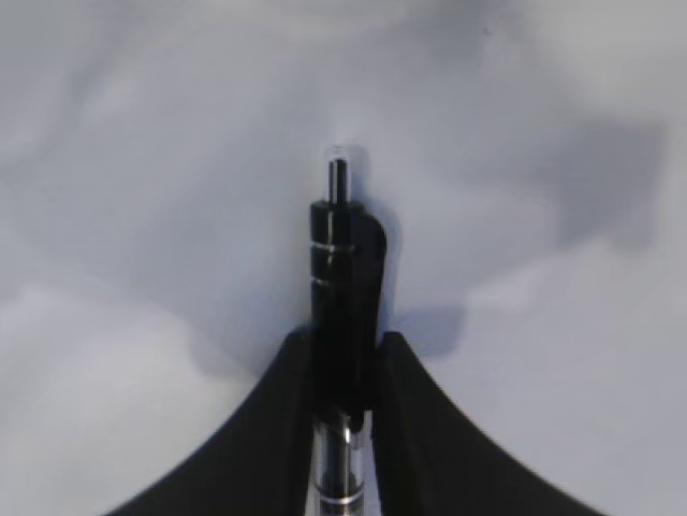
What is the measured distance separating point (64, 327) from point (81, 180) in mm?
33

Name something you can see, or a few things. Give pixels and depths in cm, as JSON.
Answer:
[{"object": "slim black pen", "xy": [341, 280], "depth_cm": 10.7}]

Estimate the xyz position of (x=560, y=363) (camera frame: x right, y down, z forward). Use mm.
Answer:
(53, 31, 130)

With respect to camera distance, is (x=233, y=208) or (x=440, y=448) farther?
(x=233, y=208)

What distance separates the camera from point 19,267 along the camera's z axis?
0.372ft

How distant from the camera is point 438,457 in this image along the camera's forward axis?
72mm

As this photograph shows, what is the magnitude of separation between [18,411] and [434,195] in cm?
10.6

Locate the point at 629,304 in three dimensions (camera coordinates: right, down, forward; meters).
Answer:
(0.068, 0.016, 0.128)

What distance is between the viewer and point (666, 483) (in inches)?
5.55

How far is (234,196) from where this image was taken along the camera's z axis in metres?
0.114

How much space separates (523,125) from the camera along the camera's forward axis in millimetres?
115

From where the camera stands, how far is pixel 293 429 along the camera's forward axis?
8.0cm

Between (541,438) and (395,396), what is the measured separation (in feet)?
0.216

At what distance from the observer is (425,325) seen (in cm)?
12.5

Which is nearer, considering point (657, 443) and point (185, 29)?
point (185, 29)

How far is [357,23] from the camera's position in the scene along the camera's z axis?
0.108 m
